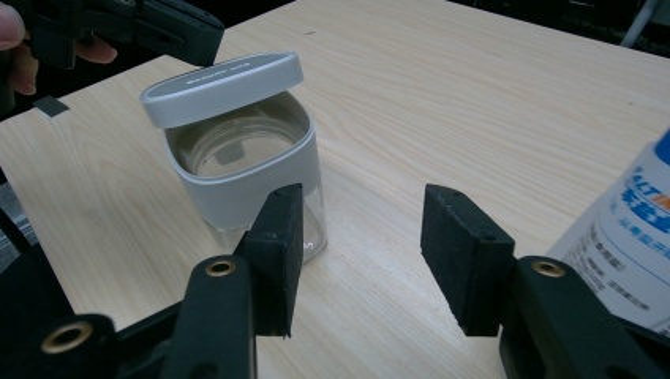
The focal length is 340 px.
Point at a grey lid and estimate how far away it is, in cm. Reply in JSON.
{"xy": [210, 90], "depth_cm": 13.3}
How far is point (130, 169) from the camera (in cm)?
31.2
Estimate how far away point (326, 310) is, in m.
0.217
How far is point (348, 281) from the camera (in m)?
0.229
